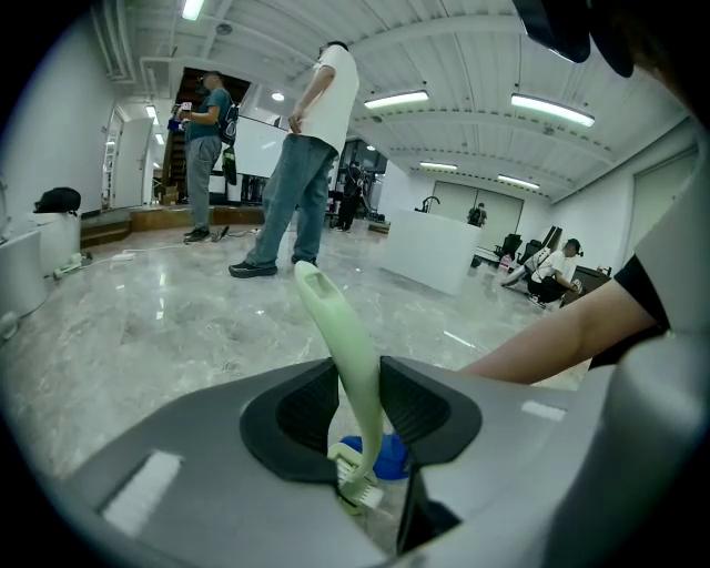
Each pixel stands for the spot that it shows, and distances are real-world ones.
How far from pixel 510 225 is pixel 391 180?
17.016 feet

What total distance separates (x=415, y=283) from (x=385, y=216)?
6591mm

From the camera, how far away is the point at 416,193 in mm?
6233

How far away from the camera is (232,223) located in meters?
2.307

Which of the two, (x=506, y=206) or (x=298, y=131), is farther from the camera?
(x=506, y=206)

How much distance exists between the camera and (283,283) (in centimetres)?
89.3

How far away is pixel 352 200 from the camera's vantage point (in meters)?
3.277

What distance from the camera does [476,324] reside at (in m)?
0.861

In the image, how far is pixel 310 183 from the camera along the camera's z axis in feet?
3.128

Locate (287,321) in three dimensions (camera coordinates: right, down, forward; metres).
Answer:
(-0.276, 0.167, 0.616)

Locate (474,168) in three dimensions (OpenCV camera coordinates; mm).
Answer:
(3729, -3569, 4143)

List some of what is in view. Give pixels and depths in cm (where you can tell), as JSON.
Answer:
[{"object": "pale green toilet brush", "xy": [344, 356]}, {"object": "white counter", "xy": [434, 250], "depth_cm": 124.7}]

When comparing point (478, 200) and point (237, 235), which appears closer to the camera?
point (237, 235)

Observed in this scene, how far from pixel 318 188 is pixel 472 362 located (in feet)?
4.084

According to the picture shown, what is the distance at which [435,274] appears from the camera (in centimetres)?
128.1

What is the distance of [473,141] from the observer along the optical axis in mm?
2794

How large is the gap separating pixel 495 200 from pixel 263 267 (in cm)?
741.3

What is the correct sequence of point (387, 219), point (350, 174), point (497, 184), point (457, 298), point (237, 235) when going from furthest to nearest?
point (387, 219) > point (497, 184) > point (350, 174) > point (237, 235) > point (457, 298)
